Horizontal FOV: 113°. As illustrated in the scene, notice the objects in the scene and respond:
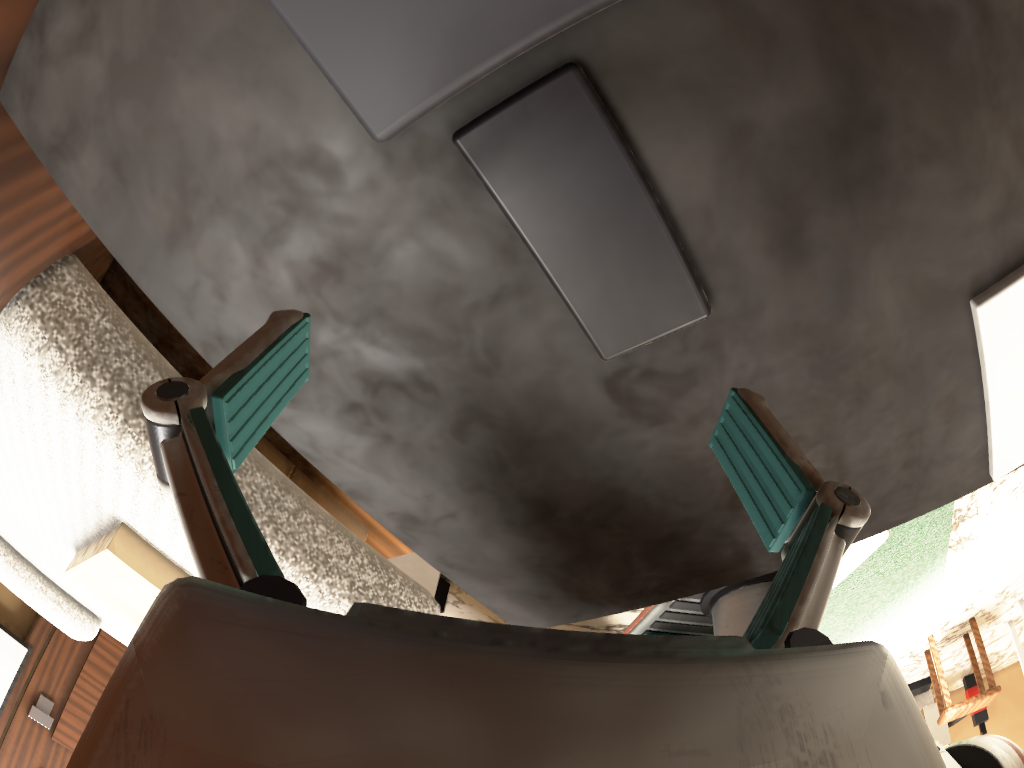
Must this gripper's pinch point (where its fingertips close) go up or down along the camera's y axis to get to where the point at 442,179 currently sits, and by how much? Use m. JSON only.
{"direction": "up", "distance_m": 0.087}

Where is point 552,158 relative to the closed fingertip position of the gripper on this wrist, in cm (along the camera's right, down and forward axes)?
(1.3, -8.8, 2.0)

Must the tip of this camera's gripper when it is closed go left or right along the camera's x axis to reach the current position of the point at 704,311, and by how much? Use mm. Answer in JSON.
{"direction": "right", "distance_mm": 85}

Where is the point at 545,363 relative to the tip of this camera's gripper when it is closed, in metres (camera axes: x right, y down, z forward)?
(0.014, -0.009, 0.093)

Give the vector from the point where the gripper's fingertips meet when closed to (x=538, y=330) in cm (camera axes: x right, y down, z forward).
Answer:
(1.0, -2.5, 8.1)

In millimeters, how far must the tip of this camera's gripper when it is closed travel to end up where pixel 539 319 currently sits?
83

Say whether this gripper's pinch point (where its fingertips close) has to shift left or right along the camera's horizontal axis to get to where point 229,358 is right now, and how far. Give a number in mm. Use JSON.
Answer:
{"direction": "left", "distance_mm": 79}

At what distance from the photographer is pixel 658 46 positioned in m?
0.17

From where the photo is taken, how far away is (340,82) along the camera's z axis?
0.547ft

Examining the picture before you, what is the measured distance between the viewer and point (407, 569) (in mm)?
1507

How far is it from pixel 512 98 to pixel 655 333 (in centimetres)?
12.3

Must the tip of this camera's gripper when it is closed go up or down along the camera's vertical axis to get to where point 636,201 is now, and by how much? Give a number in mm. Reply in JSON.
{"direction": "up", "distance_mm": 73}

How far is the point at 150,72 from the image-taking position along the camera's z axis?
0.593 ft

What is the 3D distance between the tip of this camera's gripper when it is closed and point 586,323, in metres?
0.08

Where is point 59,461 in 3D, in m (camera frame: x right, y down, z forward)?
(-0.742, 0.127, 0.621)

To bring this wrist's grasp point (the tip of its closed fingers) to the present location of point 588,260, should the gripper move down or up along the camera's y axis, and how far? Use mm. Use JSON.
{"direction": "up", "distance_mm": 52}

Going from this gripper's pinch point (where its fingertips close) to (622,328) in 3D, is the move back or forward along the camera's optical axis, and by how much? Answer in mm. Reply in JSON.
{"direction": "forward", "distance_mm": 65}

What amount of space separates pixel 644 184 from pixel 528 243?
55mm

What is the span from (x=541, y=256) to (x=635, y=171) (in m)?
0.06

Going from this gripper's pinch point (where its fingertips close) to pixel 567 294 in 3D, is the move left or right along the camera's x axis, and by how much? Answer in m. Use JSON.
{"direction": "right", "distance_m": 0.022}
